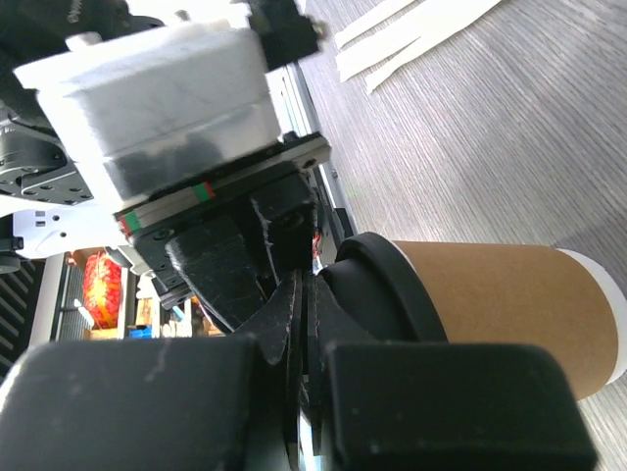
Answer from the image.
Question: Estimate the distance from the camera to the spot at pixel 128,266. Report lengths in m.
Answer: 0.82 meters.

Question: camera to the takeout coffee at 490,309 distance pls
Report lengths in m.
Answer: 0.12 meters.

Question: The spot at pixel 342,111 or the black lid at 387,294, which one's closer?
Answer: The black lid at 387,294.

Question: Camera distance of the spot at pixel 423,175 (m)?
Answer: 0.27 meters.

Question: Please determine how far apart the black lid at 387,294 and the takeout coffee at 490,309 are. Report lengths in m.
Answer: 0.03 meters.

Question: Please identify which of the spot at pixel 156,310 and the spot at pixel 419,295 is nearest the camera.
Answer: The spot at pixel 419,295.

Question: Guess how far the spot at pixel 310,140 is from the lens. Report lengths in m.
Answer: 0.14 meters.

